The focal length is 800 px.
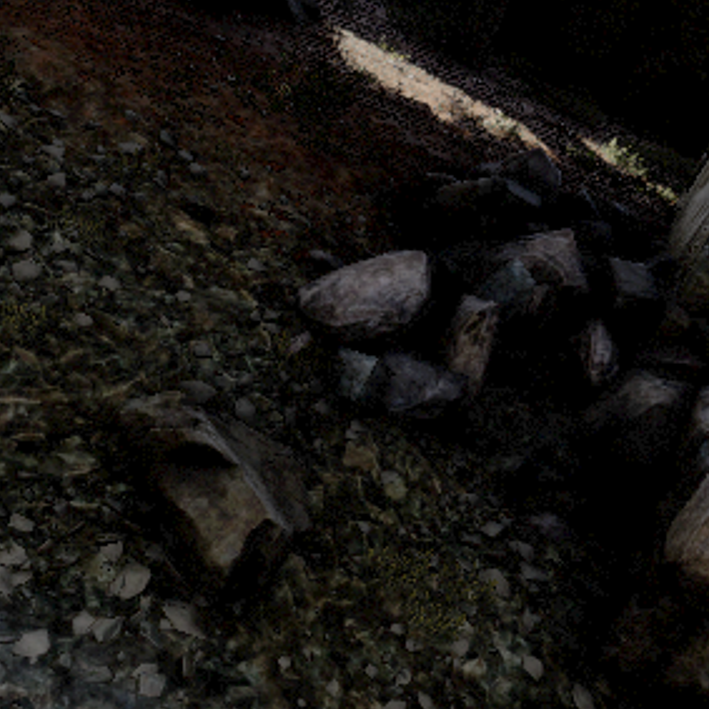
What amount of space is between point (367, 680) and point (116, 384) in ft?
7.60

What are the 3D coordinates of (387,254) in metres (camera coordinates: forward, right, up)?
(6.30, 0.22, 0.68)

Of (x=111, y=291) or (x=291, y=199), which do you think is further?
(x=291, y=199)

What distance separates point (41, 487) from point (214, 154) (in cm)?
376

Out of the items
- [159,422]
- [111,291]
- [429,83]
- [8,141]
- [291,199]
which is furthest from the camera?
[429,83]

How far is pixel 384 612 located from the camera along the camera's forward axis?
4297 mm

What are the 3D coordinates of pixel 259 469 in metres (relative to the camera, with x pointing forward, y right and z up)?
(4.63, -0.56, -0.69)

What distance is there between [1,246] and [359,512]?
2.92 metres

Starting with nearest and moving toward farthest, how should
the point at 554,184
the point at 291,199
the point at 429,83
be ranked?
the point at 291,199, the point at 554,184, the point at 429,83

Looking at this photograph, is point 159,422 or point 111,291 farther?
point 111,291

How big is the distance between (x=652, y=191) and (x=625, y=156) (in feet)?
8.25

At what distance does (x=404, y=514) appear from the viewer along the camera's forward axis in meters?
4.91

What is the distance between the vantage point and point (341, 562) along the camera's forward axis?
14.6ft

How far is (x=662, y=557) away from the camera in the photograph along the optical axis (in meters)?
4.40

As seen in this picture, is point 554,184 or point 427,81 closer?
point 554,184

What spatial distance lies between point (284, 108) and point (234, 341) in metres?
3.22

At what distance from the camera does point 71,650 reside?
3494mm

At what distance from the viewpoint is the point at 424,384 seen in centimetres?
555

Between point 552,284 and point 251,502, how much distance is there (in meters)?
3.21

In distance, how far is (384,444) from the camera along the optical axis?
528cm

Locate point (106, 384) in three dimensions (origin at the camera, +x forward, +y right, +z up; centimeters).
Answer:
(482, -150, -20)

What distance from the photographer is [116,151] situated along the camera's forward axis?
6604 millimetres

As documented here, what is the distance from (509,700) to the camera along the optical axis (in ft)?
13.6
